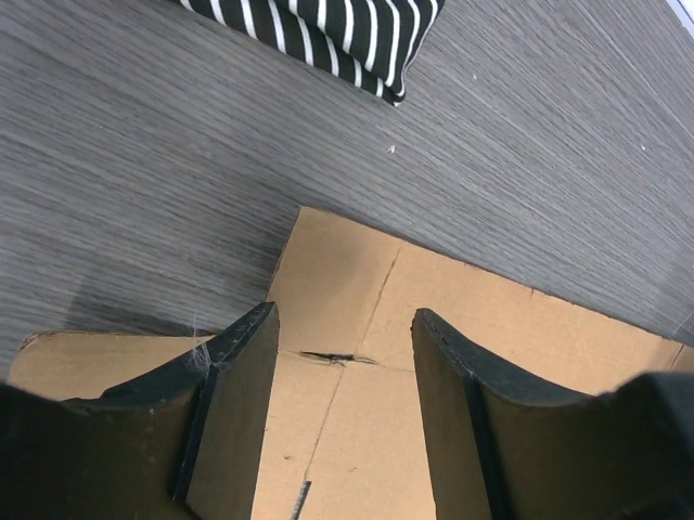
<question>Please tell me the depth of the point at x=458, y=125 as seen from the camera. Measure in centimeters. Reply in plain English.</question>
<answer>The point at x=458, y=125 lies at roughly 19.4 centimeters from the camera.</answer>
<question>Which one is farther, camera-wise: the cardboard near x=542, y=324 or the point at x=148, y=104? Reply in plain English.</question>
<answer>As for the cardboard near x=542, y=324 and the point at x=148, y=104, the farther away is the cardboard near x=542, y=324.</answer>
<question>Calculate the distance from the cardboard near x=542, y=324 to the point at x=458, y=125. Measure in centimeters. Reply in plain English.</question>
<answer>Measured point to point, the cardboard near x=542, y=324 and the point at x=458, y=125 are 12.7 centimeters apart.</answer>
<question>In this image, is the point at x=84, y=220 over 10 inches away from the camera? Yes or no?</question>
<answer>No</answer>
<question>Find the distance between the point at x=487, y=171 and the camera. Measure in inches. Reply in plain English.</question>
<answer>From the lens, the point at x=487, y=171 is about 8.1 inches away.</answer>
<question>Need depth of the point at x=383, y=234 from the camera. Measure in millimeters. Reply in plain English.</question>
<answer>The distance between the lens and the point at x=383, y=234 is 188 millimeters.</answer>
